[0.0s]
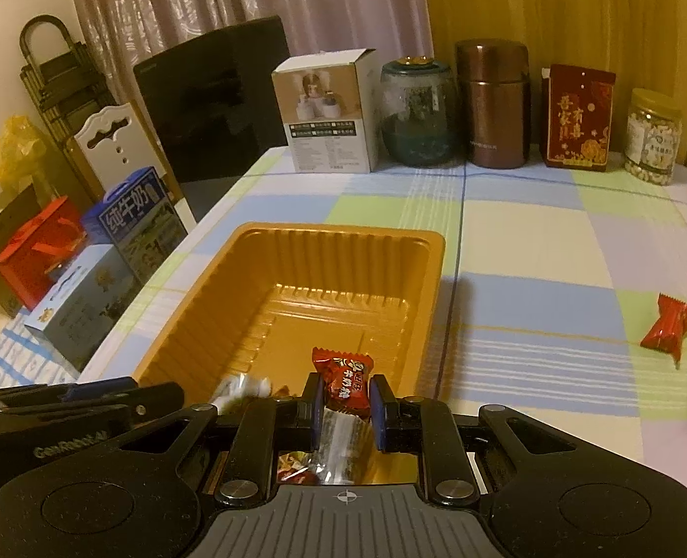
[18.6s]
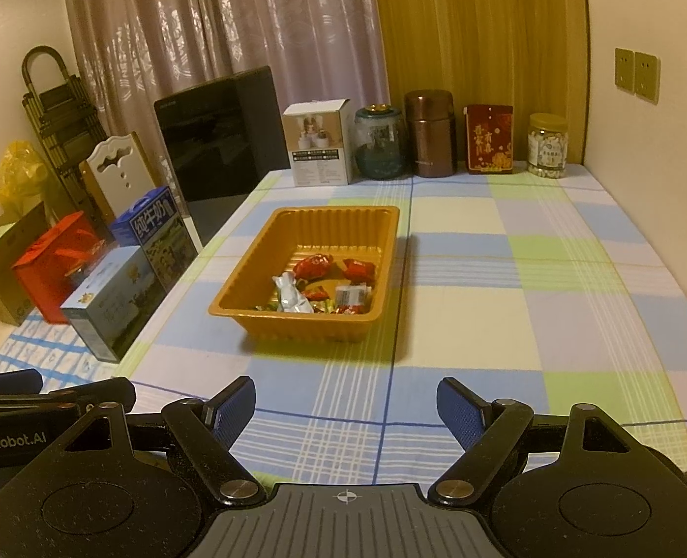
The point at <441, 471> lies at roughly 30 centimeters from the camera.
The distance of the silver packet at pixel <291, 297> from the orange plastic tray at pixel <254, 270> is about 8 centimeters.
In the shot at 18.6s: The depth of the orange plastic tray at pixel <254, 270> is 53 centimeters.
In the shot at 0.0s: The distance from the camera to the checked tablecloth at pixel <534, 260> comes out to 36 centimeters.
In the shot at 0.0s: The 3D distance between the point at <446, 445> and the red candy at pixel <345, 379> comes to 7 centimeters.
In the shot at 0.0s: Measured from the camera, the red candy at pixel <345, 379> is 14 centimeters away.
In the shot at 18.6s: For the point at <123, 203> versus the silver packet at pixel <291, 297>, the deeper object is the point at <123, 203>.
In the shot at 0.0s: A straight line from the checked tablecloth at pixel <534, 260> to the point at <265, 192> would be 42 centimeters long.
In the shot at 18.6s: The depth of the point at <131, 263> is 91 centimeters.
